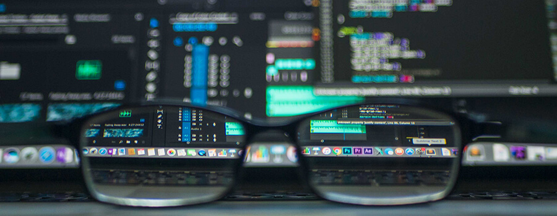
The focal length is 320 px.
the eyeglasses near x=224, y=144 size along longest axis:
13 cm
